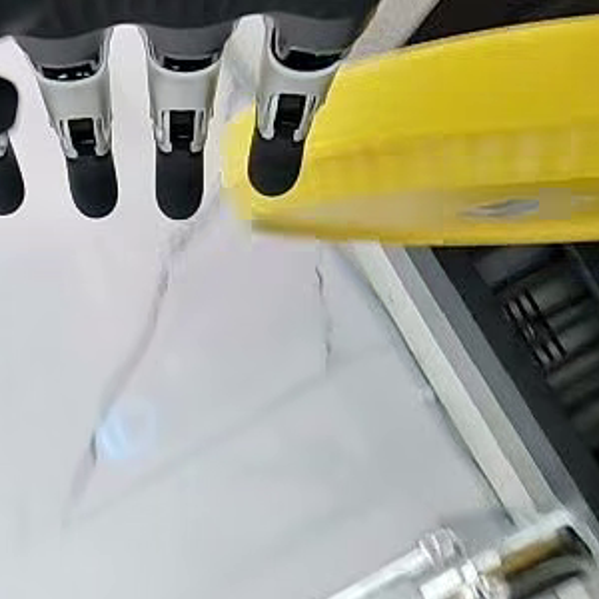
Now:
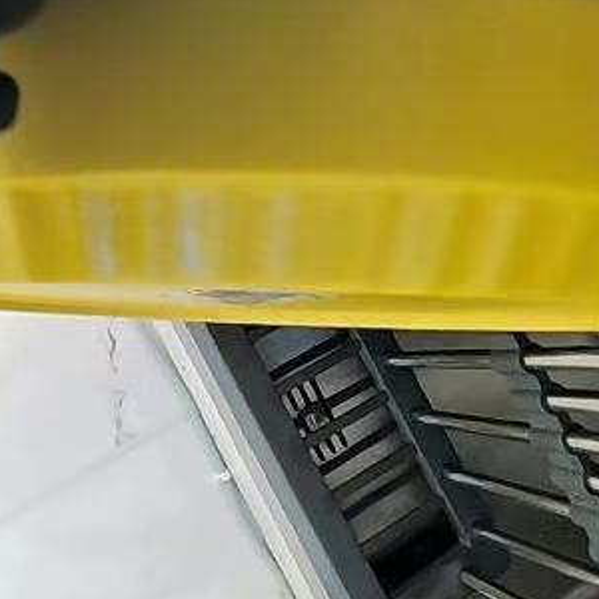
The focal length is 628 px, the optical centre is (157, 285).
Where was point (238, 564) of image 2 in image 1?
[445, 472]
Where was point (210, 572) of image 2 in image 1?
[418, 478]
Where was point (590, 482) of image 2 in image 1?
out of view
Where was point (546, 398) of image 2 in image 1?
out of view
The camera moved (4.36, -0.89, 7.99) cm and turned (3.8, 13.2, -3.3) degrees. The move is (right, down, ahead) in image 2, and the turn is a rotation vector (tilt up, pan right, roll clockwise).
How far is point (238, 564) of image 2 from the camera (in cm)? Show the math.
Match in image 1: (445, 472)
Lens distortion: small
Corrected for the turn = (445, 472) rotated by (-3.8, -13.2, 3.3) degrees = (277, 515)
Shift in y = 515 − 564 = -49 px
Pixels from centre = 515 − 285 = 230 px
Depth = (focal length × move down − pixels from centre × move ahead) / shift = (628 × (-0.89) − 230 × 7.99) / (-49) = (-558.92 − 1837.7) / (-49) = -2396.62 / (-49) = 48.9 cm
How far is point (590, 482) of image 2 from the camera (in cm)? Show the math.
Match in image 1: out of view, so can't triangulate
Depth ≈ 23.7 cm
